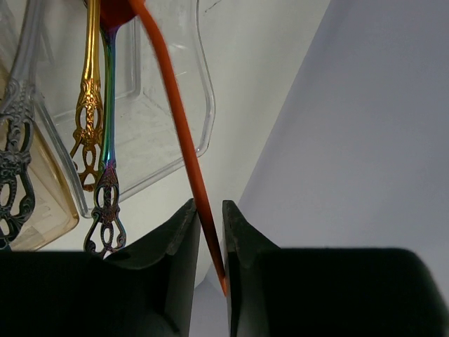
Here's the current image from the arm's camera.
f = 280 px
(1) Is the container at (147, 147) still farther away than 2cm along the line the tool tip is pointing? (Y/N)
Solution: Y.
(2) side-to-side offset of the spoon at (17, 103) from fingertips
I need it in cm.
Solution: left: 6
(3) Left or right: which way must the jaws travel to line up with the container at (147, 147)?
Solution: left
